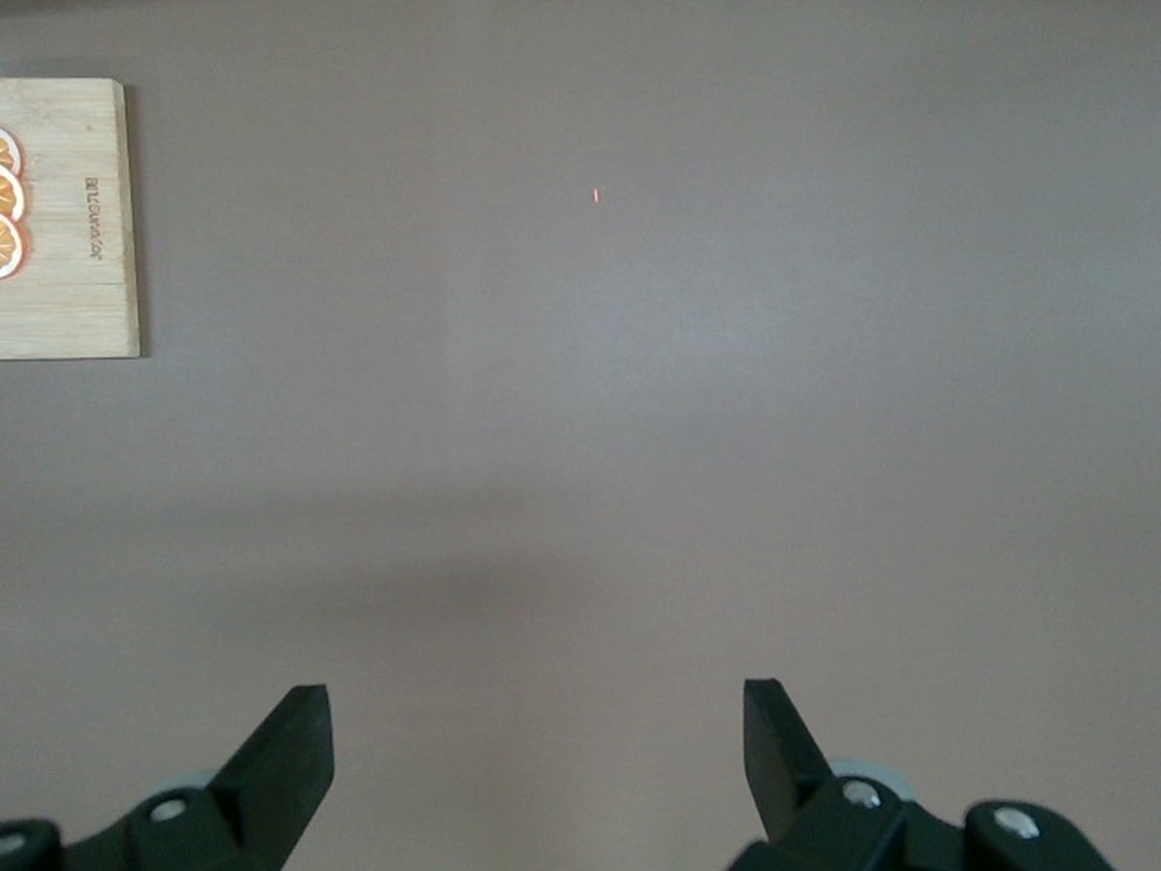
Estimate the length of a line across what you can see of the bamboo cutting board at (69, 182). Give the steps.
Real size ≈ 24.1 cm
Endpoints: (69, 80), (69, 356)
Apparent size = 356 - 80 = 276 px
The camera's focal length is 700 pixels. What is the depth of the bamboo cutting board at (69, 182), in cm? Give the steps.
Distance from the camera = focal length * real size / apparent size = 700 * 24.1 / 276 = 61.1 cm
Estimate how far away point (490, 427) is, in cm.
65.1
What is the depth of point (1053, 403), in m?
0.657
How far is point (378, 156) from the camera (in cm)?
63.1
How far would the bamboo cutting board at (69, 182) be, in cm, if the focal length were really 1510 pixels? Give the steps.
Distance from the camera = focal length * real size / apparent size = 1510 * 24.1 / 276 = 131.9 cm
